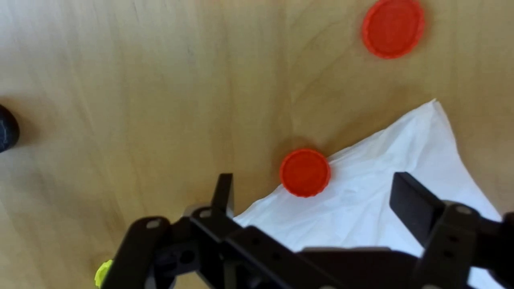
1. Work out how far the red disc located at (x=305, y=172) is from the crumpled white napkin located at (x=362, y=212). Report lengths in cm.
About 5.5 cm, straight-line.
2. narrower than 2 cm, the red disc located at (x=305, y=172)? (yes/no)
no
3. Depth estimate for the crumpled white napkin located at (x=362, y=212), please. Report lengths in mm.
Somewhere near 206 mm.
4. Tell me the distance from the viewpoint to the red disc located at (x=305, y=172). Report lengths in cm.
It's roughly 18.7 cm from the lens.
